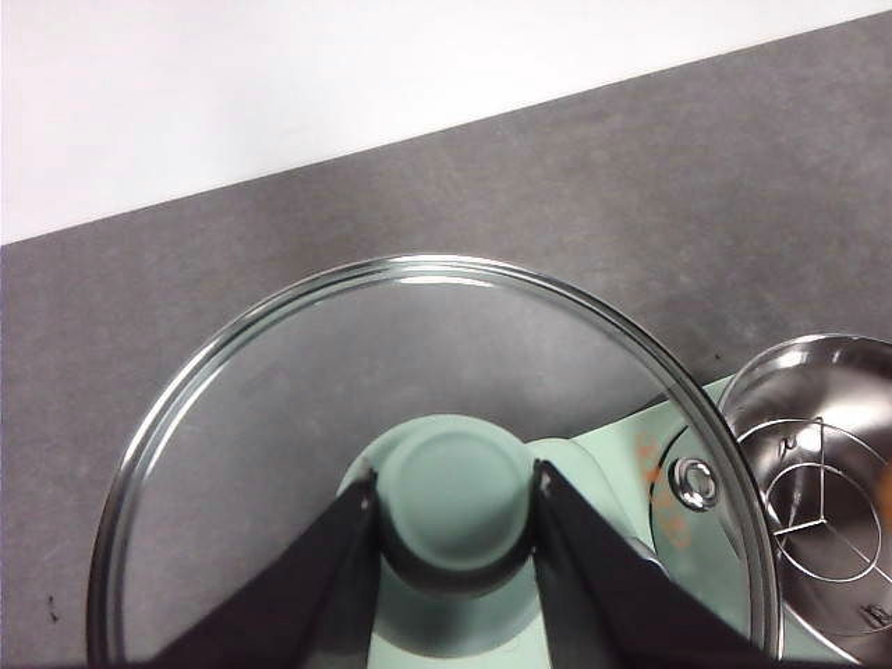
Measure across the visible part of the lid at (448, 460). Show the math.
Actual size ≈ 15.3 cm
Opposite edges: (123, 460), (742, 460)
Size in pixels = 742 − 123 = 619 px
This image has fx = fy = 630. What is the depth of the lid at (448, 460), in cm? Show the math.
Distance from the camera = focal length × actual size ÷ size in pixels = 630 × 15.3 ÷ 619 = 15.6 cm
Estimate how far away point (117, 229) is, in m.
0.495
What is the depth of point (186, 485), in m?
0.158
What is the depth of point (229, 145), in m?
0.490
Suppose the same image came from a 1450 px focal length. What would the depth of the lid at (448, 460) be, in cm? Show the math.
Distance from the camera = focal length × actual size ÷ size in pixels = 1450 × 15.3 ÷ 619 = 35.8 cm
